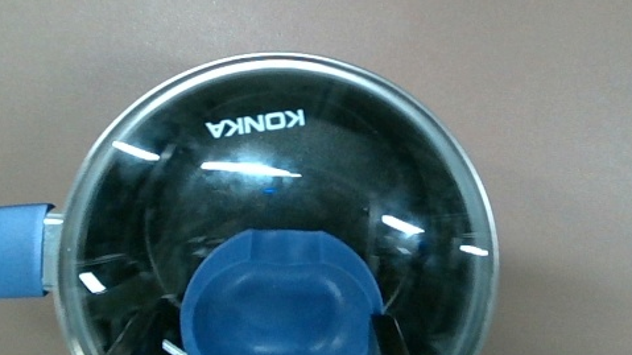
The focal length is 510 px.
how far should the hand go to the side and up or down to be in front of the blue knob
Measure in centimetres. Tell me briefly. Translate 0.6 cm to the right and 1.3 cm up.
Work out how far the blue knob is from the camera's viewpoint. Measure in centimetres. Tell me briefly. Approximately 14.7 cm.
